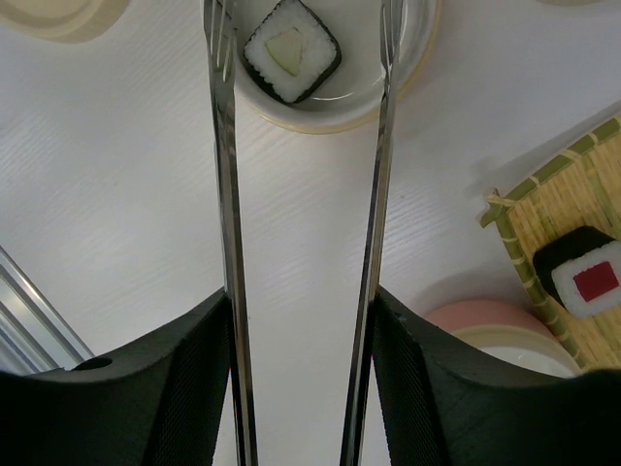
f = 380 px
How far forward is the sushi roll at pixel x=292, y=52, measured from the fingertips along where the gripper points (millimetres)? 118 millimetres
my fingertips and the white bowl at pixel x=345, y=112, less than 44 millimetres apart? No
